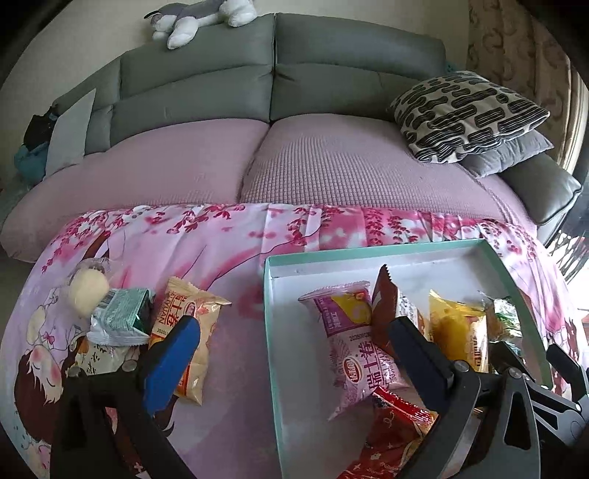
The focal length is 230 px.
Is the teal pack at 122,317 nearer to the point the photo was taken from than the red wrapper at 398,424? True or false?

False

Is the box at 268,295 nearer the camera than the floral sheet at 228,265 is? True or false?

True

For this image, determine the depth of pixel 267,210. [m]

I'd say 0.301 metres.

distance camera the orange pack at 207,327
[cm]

Roughly 16.9 centimetres.

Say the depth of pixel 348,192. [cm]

Somewhere near 33.9 centimetres.

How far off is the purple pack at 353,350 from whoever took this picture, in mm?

Somewhere near 139 millimetres.

